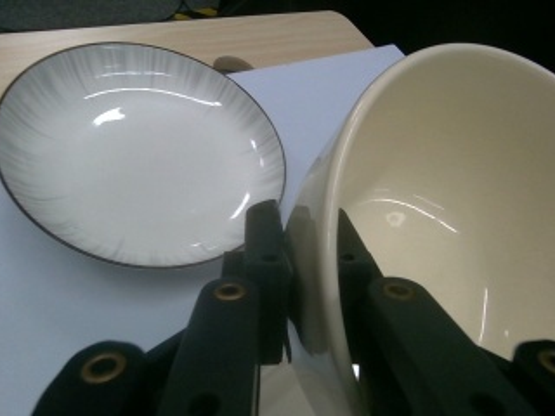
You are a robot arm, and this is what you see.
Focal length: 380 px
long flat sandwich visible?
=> No.
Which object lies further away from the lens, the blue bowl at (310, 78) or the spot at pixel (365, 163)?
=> Not found.
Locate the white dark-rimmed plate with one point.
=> (136, 151)
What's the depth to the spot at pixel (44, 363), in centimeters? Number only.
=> 18.0
